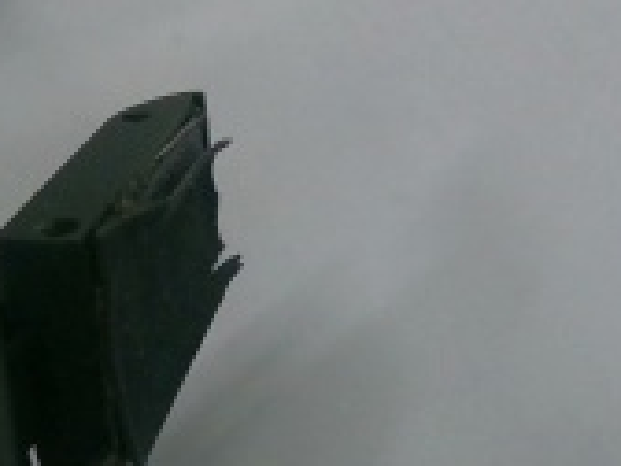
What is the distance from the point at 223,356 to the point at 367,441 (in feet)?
0.086

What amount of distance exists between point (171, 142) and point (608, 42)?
0.423 ft

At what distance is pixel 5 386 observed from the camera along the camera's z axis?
6.8 centimetres

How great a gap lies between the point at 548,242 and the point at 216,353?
0.065m

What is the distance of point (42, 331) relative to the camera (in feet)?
0.255

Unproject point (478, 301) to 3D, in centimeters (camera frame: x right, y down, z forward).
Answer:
(3.0, 1.2, 14.1)

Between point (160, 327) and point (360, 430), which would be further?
point (360, 430)

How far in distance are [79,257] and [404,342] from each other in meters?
0.074

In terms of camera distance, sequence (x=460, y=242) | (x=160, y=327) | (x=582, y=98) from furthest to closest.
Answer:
1. (x=582, y=98)
2. (x=460, y=242)
3. (x=160, y=327)

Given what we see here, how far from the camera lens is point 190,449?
0.406ft

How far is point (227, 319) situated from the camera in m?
0.135

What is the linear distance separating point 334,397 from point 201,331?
0.119 ft

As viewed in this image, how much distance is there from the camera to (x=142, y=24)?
0.169 meters

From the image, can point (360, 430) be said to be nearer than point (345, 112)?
Yes

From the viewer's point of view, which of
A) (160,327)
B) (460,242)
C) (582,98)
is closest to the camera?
(160,327)

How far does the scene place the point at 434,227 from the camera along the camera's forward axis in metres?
0.149

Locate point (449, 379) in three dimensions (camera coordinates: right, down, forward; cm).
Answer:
(2.3, 2.4, 13.3)

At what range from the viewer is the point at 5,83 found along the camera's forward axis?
6.17 inches

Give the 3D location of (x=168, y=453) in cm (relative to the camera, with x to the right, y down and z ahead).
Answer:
(-2.0, 3.2, 12.3)

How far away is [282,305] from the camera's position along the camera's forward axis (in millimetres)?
138

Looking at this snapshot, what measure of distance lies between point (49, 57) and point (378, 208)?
71 mm

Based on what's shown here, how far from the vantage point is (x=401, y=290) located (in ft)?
0.463

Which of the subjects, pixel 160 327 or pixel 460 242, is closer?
pixel 160 327
